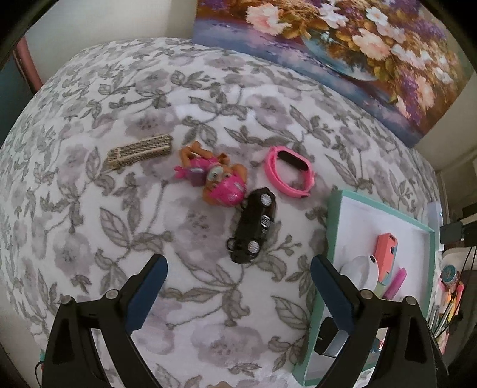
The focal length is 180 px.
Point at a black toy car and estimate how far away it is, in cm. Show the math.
Location: (257, 217)
Opposite edges: (238, 263), (267, 187)
Size in pixels = sqrt((267 - 238)^2 + (263 - 187)^2) = 81 px
True size ≈ 7.4 cm
Distance = focal length * true size / size in pixels = 180 * 7.4 / 81 = 16.4 cm
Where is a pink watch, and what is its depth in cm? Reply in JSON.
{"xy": [285, 154], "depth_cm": 20.4}
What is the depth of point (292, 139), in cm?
22.5
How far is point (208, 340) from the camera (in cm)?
14.6
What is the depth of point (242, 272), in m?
0.172
